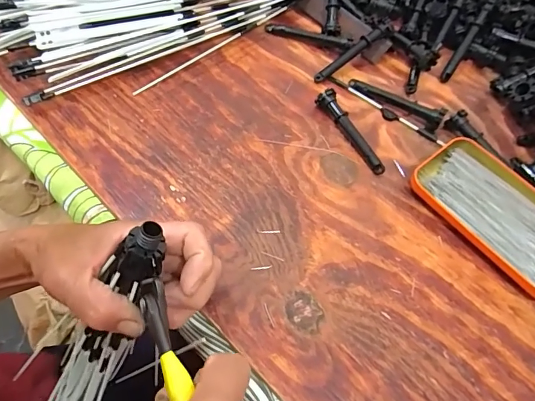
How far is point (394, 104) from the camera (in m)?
0.410
